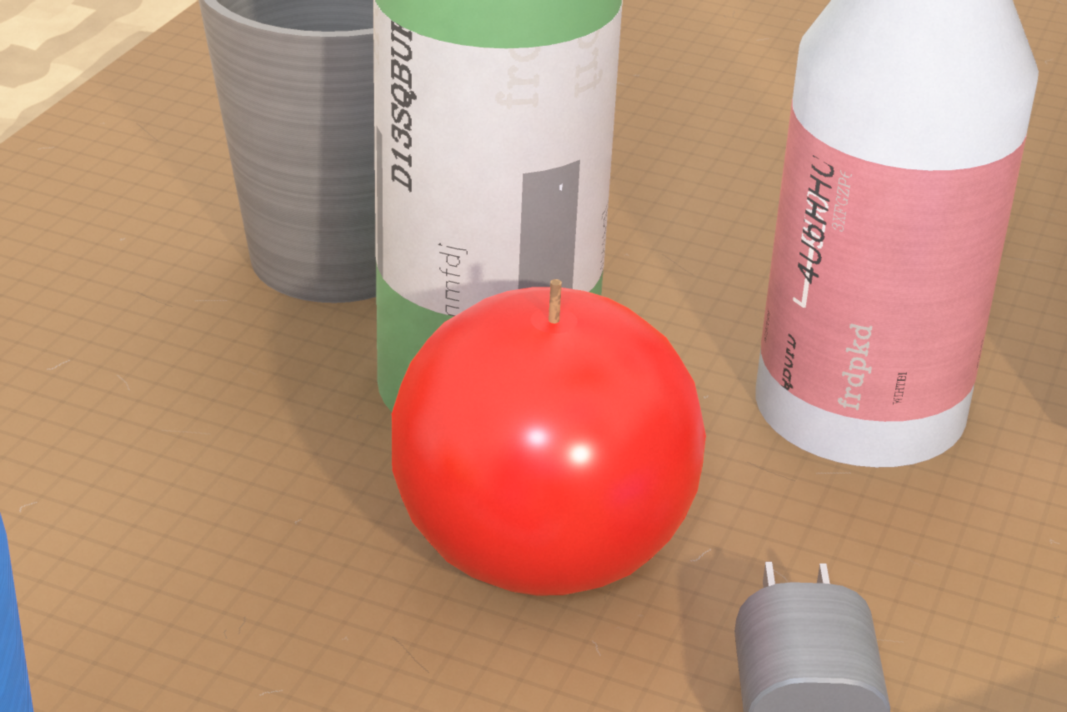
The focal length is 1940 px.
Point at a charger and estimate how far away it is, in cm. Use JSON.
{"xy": [809, 649], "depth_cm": 41.4}
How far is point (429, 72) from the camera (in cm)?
45.3
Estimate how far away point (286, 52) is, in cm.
50.8
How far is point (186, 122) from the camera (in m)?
0.650
